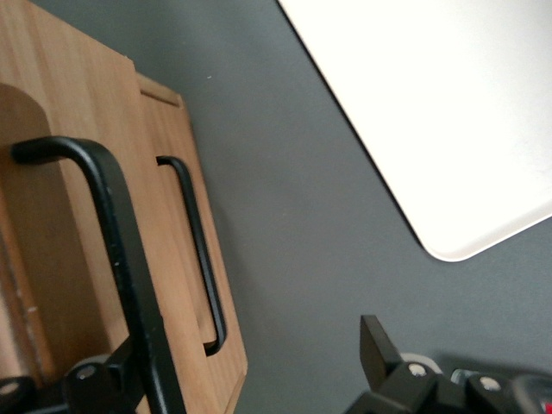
Work out how far pixel [148, 199] is from the camera's viewpoint.
[1] 1.104 m
[2] 0.361 m
[3] 0.632 m
[4] 0.207 m
[4]
Need the farther of pixel [439, 50] and pixel [23, 167] from the camera.
[1] pixel [439, 50]
[2] pixel [23, 167]
[1]
Tell me the distance between the camera and pixel [228, 281].
[1] 0.629 m
[2] 0.405 m
[3] 0.976 m
[4] 0.261 m
[2]
I'd like to know the distance between pixel [439, 50] and pixel [228, 281].
[1] 0.488 m
[2] 0.344 m
[2]
How far back from the lens is pixel [164, 24]?
[1] 0.636 m
[2] 0.368 m
[2]
At what distance from the camera does pixel [519, 116] appear?
[1] 0.936 m
[2] 0.337 m
[3] 0.562 m
[2]
Looking at this photo, what's the depth of pixel [270, 285]?
[1] 0.249 m
[2] 0.398 m
[2]
